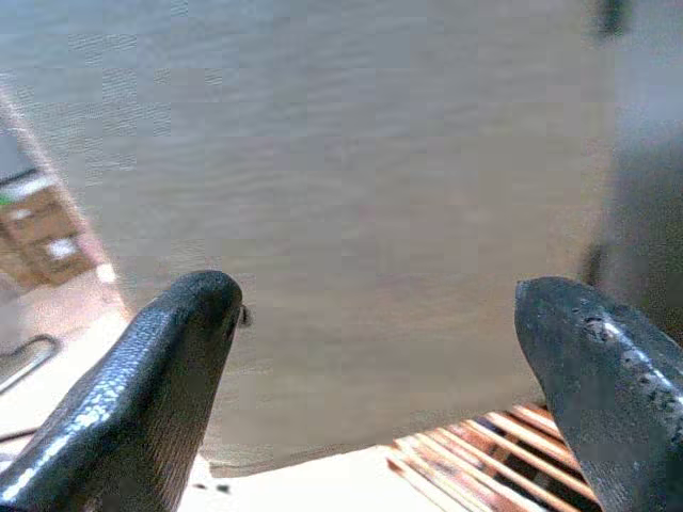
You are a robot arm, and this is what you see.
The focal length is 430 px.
| depth to the grey door located at (352,159) | 203 millimetres |
| distance from the surface at (378,236) to the grey door located at (352,159) | 42 millimetres |
| lens-to-surface at (347,161) distance | 203 millimetres |
| farther from lens, the surface at (393,122) or the surface at (620,345) | the surface at (393,122) |
| the surface at (378,236) z distance from camera | 221 millimetres |
